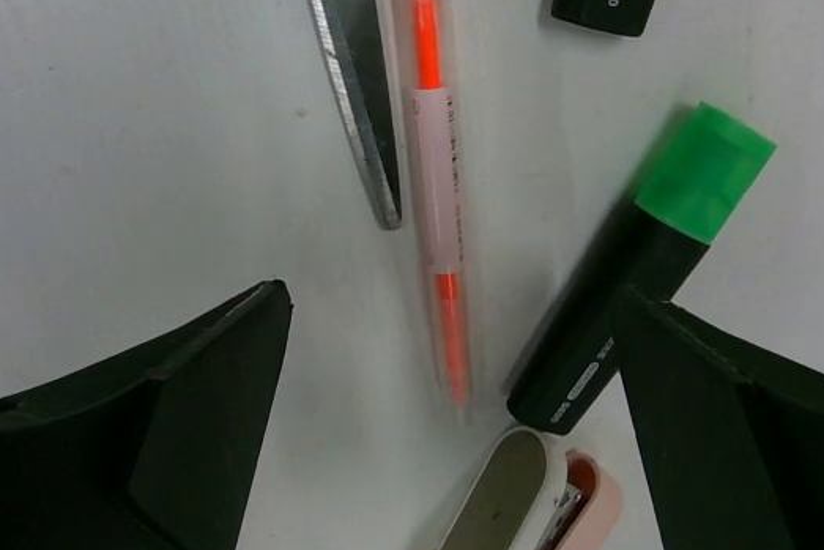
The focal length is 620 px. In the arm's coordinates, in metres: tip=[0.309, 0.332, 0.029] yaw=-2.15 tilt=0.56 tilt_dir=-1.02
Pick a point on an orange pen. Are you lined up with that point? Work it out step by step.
Orange pen: at (432, 109)
Where the gripper would land: (434, 272)
Offset right in the image ≈ 0.000 m
Offset up in the image ≈ 0.043 m
Image right, in the arm's axes = (cos(yaw), sin(yaw)) = (cos(-2.15), sin(-2.15)) = (-0.547, -0.837)
Image up, in the arm's axes = (-sin(yaw), cos(yaw)) = (0.837, -0.547)
Move = offset right × image right + offset up × image up = 0.000 × (-0.547, -0.837) + 0.043 × (0.837, -0.547) = (0.036, -0.024) m
Target = tip + move = (0.309, 0.332) + (0.036, -0.024) = (0.345, 0.308) m
Distance to move = √(0.036² + (-0.024)²) = 0.043 m
Lined up (within 0.02 m)? 0.043 ≥ 0.02, so no
